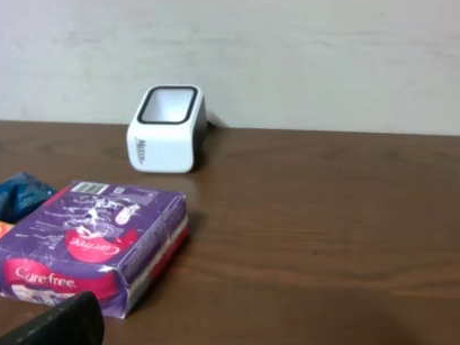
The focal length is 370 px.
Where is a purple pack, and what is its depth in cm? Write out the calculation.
Position in the image: (95, 244)
Edge pixels: (9, 231), (169, 258)
Apparent size = √((169 − 9)² + (258 − 231)²) = 162 px
Actual size ≈ 12.9 cm
Distance = focal length × actual size / apparent size = 370 × 12.9 / 162 = 29.5 cm
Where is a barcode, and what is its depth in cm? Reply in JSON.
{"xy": [92, 188], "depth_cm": 34.9}
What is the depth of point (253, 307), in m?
0.300
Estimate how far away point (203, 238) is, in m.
0.374
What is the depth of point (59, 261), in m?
0.268
